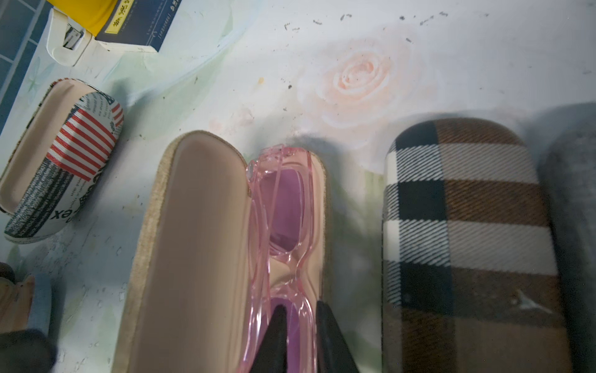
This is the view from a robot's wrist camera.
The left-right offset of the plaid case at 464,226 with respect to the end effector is 3 inches right.
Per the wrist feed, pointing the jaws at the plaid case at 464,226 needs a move up.
